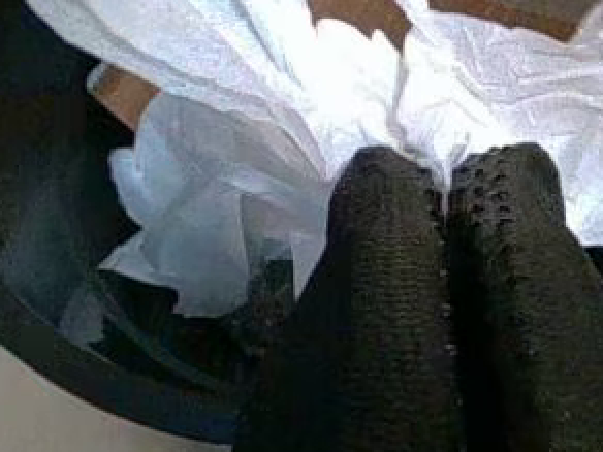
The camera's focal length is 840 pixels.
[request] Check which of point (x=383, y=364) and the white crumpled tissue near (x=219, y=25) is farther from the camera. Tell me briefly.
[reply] The white crumpled tissue near (x=219, y=25).
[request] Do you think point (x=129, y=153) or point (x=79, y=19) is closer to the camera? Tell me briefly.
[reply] Looks like point (x=79, y=19).
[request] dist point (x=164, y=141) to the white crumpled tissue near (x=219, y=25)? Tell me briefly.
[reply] 8.7 inches
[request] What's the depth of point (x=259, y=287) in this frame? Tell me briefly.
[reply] That's 12.3 inches.
